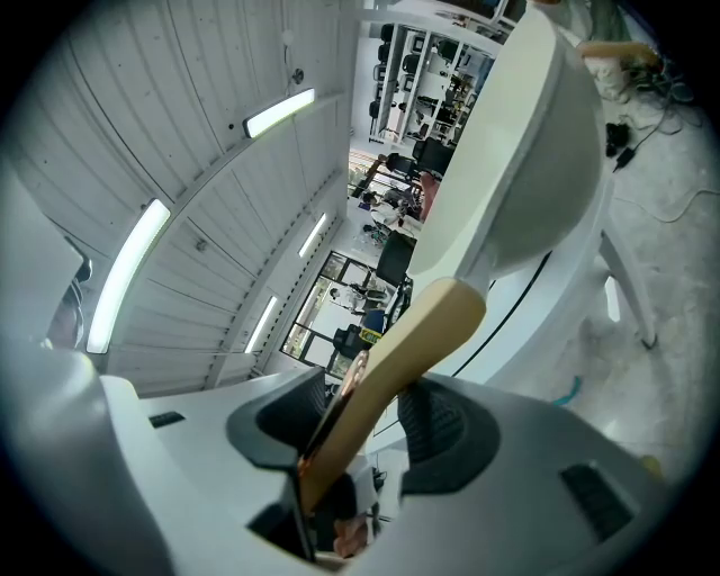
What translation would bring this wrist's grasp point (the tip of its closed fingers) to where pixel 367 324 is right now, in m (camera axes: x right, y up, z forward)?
(0.119, -0.515, 2.415)

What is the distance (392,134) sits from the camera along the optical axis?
2.51 m

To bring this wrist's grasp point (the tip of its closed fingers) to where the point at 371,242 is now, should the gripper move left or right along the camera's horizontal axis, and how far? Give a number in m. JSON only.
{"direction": "right", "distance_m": 0.297}

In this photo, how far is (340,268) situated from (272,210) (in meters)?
1.99

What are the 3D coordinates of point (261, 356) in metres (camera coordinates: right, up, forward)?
(-2.289, -1.613, 3.486)

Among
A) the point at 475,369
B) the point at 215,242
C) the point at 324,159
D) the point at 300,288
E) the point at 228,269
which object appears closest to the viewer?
the point at 475,369

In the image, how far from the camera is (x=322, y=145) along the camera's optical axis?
2.73 meters

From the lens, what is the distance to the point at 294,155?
2250 millimetres

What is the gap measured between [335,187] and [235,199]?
8.542 feet

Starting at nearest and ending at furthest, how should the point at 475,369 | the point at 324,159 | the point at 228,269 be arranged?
the point at 475,369
the point at 228,269
the point at 324,159

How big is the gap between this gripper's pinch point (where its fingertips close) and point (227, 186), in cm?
237.8

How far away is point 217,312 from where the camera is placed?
2.11m

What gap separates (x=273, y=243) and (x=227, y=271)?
3.496ft

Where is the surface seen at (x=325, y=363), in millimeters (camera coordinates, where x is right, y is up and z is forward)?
(-768, -1735, 3597)

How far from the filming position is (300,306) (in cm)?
382.5

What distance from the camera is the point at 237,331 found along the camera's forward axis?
2506 millimetres

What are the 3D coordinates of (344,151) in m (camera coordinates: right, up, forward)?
(-0.348, 3.143, 3.320)

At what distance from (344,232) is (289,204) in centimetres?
156.8

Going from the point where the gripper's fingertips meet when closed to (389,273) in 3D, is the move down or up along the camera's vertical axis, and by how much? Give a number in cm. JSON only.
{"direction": "up", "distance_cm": 15.6}

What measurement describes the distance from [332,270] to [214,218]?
8.910 feet

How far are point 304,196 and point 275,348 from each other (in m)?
3.41

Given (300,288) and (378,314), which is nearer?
(378,314)

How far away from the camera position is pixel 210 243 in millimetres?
1618

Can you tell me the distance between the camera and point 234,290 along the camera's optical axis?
2.35 meters

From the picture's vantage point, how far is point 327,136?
2.71m

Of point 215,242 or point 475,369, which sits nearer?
point 475,369

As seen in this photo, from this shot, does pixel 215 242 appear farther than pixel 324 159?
No
